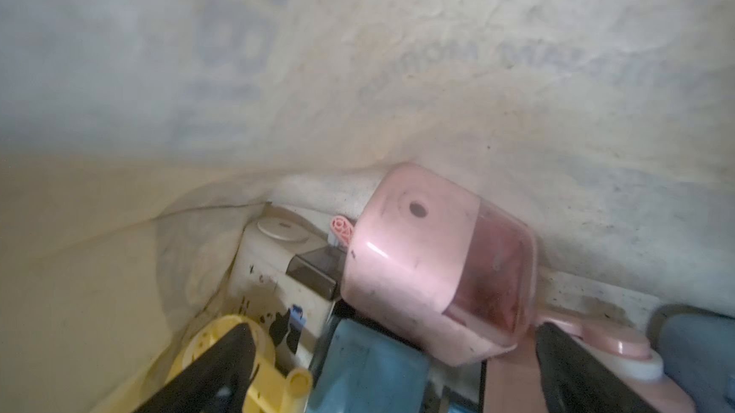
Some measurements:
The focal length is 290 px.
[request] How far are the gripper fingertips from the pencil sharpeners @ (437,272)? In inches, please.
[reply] 1 inch
